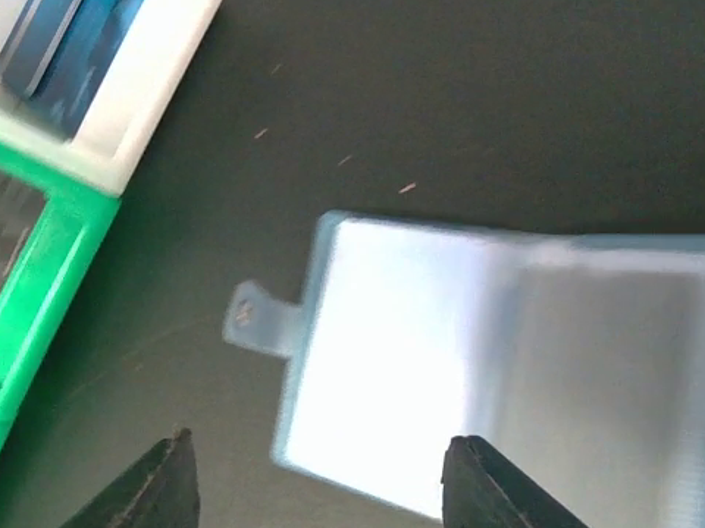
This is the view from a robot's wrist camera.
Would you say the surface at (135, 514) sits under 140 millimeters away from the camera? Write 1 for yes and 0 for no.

1

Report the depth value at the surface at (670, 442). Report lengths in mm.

171 millimeters

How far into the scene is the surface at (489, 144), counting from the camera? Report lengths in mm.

223 millimeters

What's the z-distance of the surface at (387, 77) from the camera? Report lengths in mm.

246 millimeters

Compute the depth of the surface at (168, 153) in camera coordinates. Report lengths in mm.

288 millimeters

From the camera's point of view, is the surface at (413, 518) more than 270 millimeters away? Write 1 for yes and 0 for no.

0

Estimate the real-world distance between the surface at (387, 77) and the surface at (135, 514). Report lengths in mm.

215 millimeters

